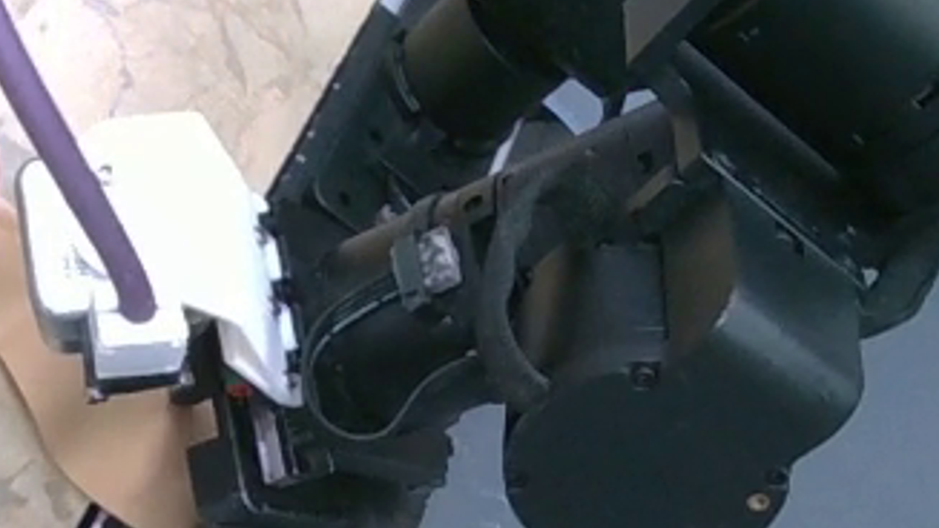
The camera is 15 inches above the work surface.
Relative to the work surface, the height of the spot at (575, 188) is 8 inches.
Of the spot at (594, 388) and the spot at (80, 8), the spot at (80, 8) is lower.
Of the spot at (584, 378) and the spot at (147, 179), the spot at (147, 179) is lower.
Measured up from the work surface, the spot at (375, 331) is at 5 inches.
